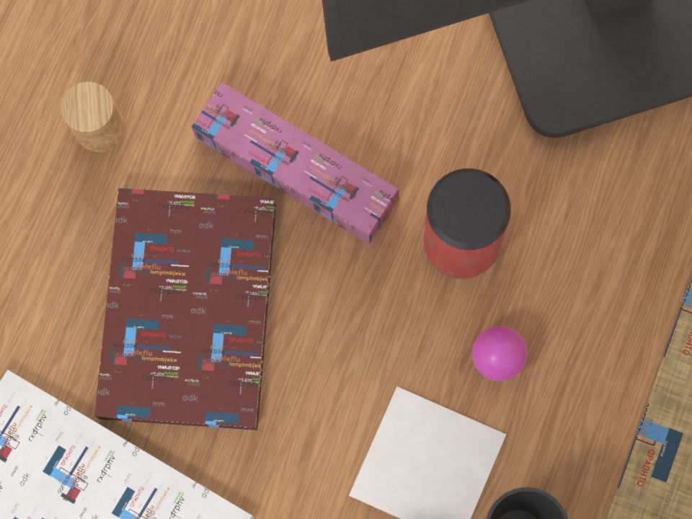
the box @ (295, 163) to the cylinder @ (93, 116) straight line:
17 centimeters
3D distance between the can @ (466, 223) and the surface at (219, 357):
24 centimeters
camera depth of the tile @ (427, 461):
130 centimeters
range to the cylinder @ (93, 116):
131 centimeters
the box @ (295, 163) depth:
132 centimeters
